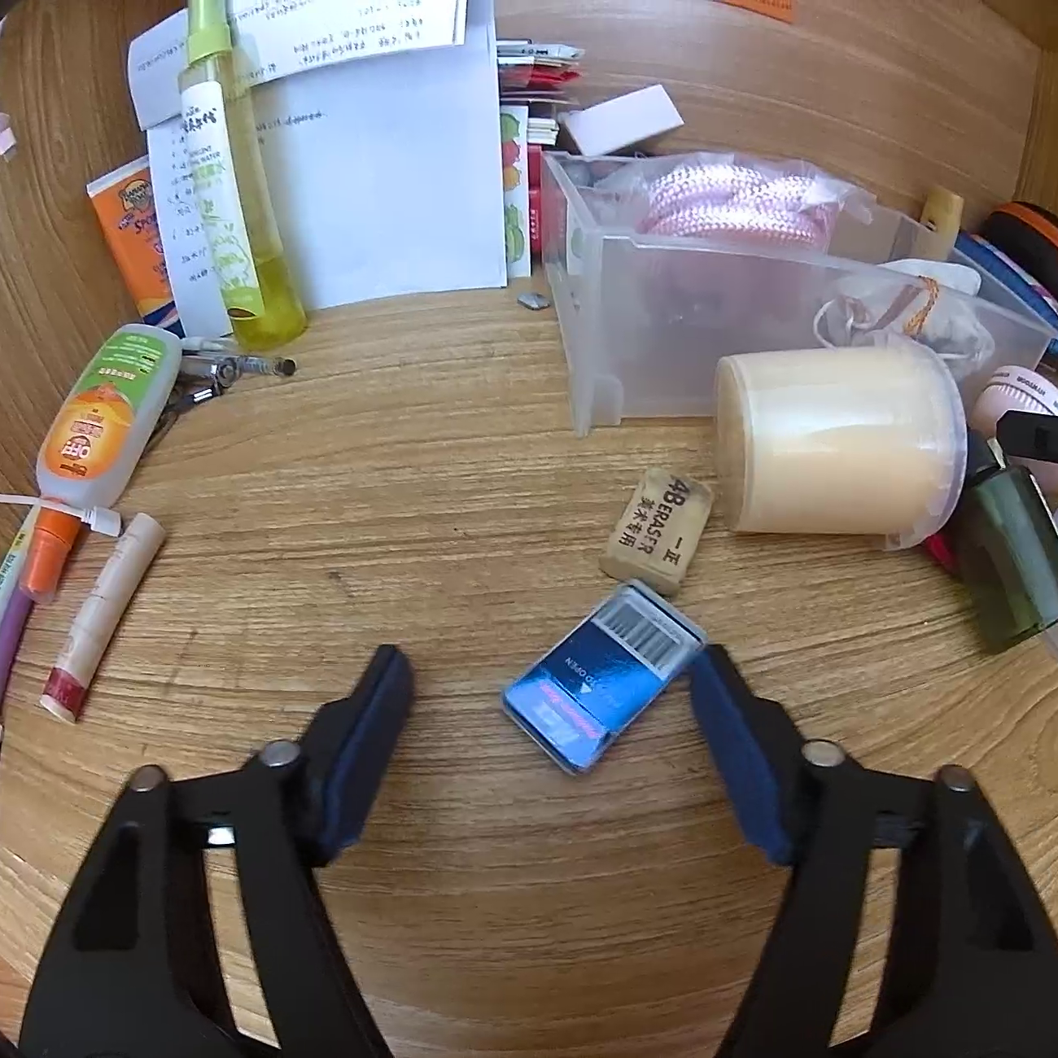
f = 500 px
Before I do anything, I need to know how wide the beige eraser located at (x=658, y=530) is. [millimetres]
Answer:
roughly 24 millimetres
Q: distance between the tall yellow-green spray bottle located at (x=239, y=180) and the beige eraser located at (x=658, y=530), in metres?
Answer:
Estimated: 0.247 metres.
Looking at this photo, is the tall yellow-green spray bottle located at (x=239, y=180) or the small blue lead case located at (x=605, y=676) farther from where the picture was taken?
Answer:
The tall yellow-green spray bottle is deeper.
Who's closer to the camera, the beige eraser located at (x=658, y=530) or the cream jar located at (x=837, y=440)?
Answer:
Pretty sure it's the cream jar.
